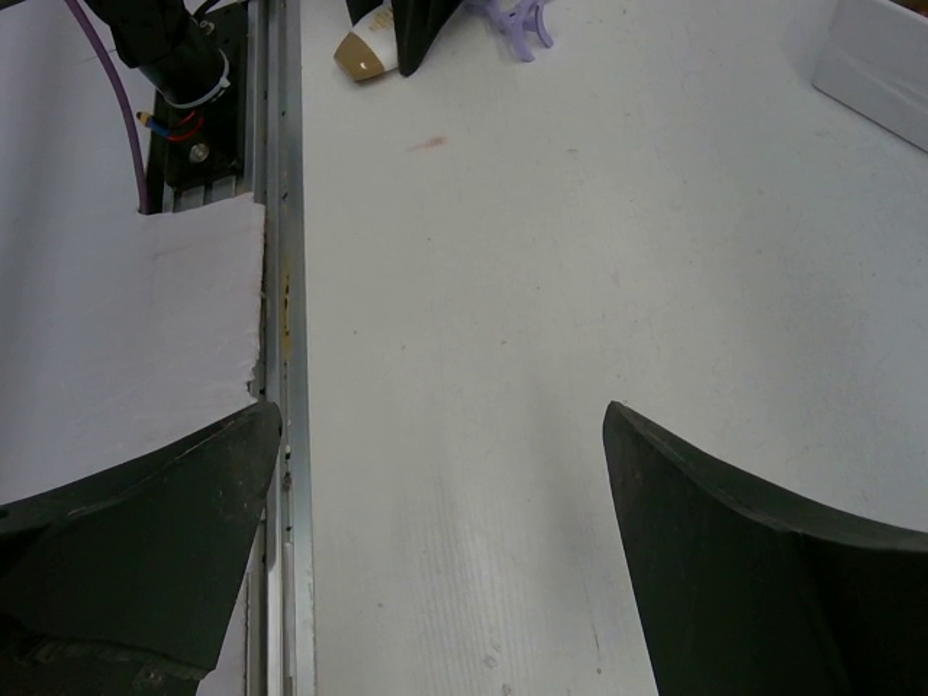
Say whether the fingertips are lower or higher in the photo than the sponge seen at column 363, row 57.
The fingertips are lower in the photo.
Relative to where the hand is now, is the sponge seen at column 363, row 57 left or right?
Left, I think.
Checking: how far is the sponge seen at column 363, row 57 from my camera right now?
I'd say 447 mm.
